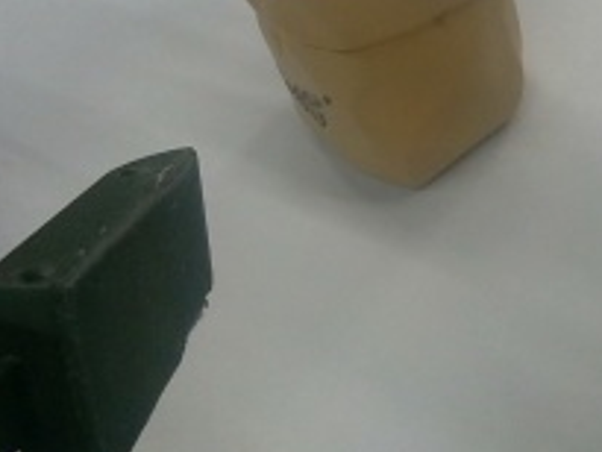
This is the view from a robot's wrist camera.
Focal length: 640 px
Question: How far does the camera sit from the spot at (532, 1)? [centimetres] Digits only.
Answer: 22.7

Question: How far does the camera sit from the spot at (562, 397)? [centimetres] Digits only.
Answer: 14.6

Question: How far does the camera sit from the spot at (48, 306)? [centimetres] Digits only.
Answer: 7.0

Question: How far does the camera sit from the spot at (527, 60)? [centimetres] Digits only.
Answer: 21.1

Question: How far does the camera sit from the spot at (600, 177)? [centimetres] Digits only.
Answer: 17.4

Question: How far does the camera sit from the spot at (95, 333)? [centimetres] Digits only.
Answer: 7.4

